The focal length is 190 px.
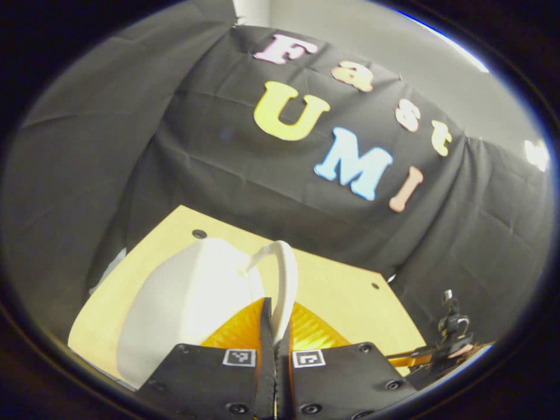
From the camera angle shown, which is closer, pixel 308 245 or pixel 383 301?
pixel 383 301

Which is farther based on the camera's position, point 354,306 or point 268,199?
point 268,199

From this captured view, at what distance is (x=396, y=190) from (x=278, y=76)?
1.171 m

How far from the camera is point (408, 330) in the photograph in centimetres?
61.4

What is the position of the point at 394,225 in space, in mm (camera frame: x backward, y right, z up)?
(-1190, 847, -124)

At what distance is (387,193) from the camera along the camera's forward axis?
1.130 m

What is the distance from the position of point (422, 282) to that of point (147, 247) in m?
1.682

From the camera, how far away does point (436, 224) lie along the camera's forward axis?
1.133 meters

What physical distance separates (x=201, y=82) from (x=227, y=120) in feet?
1.341

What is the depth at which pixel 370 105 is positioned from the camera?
961mm

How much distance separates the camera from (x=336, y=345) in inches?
3.10

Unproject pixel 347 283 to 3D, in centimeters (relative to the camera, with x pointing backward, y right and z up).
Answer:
(-87.7, 36.4, -44.3)

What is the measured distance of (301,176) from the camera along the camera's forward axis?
108.9cm

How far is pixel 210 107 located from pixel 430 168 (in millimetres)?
1648

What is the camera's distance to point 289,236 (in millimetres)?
1185

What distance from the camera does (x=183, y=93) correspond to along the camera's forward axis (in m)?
0.883

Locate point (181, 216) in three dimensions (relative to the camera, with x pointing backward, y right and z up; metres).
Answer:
(-0.794, -0.463, -0.031)

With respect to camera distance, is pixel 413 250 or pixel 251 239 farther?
pixel 413 250

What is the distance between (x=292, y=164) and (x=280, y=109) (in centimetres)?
39.5

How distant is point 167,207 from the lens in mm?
1097

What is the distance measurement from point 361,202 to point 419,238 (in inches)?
28.01
